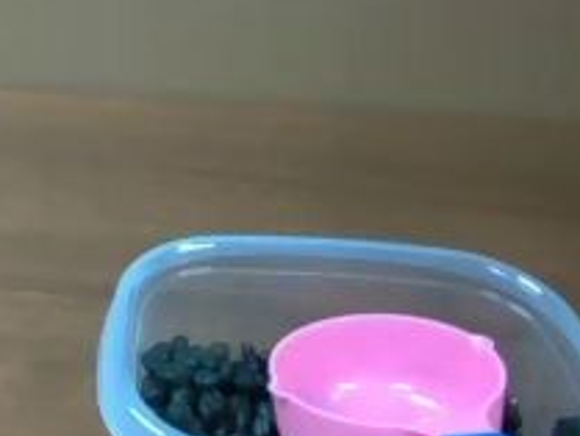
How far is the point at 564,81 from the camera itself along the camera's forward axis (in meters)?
0.664

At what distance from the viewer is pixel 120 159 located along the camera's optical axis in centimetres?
54.1

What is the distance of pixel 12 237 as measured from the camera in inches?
17.89

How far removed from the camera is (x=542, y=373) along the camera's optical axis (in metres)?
0.337

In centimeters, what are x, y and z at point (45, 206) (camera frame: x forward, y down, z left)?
(48.3, -0.5, 13.4)

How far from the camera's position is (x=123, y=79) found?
622 millimetres

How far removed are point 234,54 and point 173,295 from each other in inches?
12.72

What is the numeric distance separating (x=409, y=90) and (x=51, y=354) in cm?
35.8

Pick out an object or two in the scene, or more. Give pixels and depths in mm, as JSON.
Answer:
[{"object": "pink scoop", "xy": [387, 384], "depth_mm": 327}]

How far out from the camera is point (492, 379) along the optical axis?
1.032ft

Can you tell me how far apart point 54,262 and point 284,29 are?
0.260 m

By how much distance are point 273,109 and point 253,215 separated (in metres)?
0.147

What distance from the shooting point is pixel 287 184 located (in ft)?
1.775

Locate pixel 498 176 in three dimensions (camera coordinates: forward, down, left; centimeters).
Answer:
(58.8, -2.7, -12.6)

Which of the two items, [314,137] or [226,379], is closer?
[226,379]

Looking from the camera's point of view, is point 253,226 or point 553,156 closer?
point 253,226

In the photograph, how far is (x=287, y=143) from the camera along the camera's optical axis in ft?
1.932

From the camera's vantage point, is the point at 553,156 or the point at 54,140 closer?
the point at 54,140
